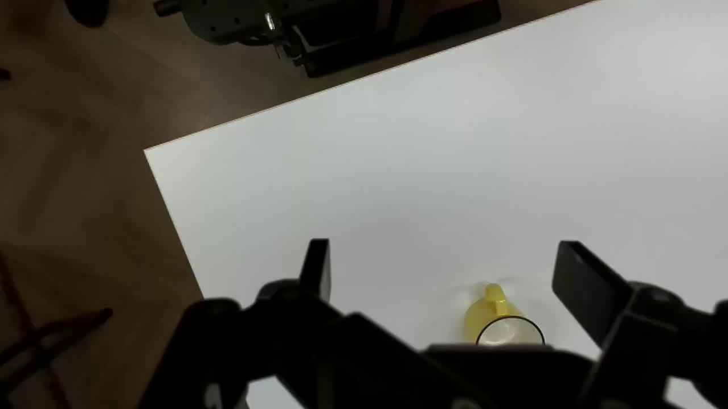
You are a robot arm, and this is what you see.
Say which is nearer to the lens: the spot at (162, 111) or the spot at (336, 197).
spot at (336, 197)
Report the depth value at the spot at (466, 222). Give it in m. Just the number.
0.631
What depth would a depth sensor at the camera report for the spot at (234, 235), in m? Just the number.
0.638
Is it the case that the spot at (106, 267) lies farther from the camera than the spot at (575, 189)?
yes
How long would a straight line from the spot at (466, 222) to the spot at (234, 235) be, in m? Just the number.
0.353
